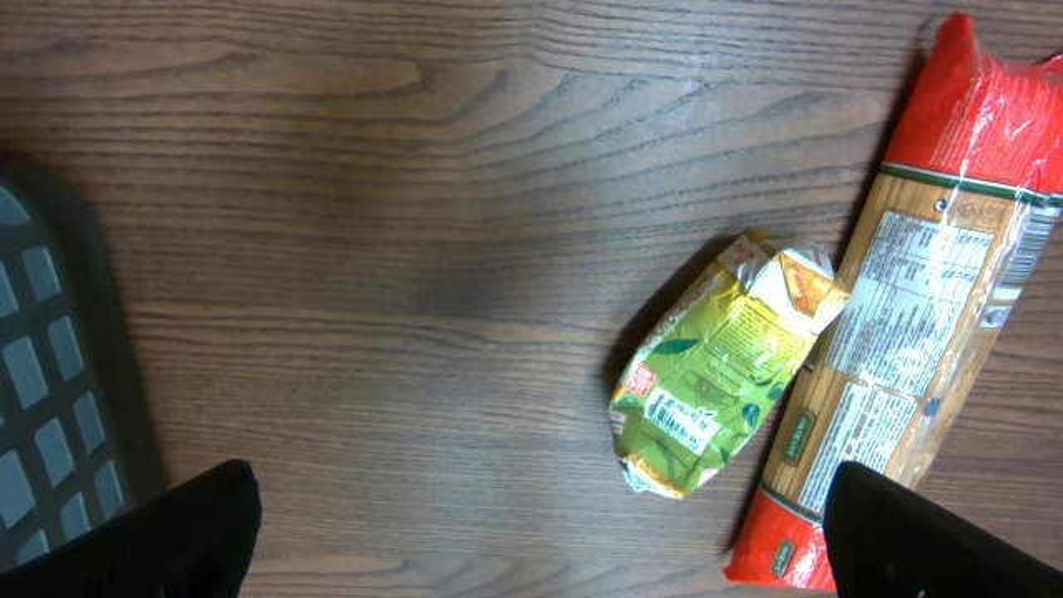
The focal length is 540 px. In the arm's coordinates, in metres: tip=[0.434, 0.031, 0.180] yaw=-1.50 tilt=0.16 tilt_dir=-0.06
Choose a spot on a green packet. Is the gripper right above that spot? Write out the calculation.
Green packet: pixel (721, 354)
Where the gripper would land: (525, 257)
Error right in the picture ≈ 0.089 m
Error up in the picture ≈ -0.034 m
Picture right, in the arm's axes = (cos(yaw), sin(yaw)) = (cos(-1.50), sin(-1.50)) = (0.071, -0.997)
Picture up, in the arm's axes = (-sin(yaw), cos(yaw)) = (0.997, 0.071)
Move = error right × picture right + error up × picture up = 0.089 × (0.071, -0.997) + (-0.034) × (0.997, 0.071) = (-0.028, -0.091) m
New position = tip + move = (0.434, 0.031) + (-0.028, -0.091) = (0.406, -0.060) m
Length of the move = √((-0.028)² + (-0.091)²) = 0.095 m
Lined up (within 0.02 m)? 0.095 ≥ 0.02, so no
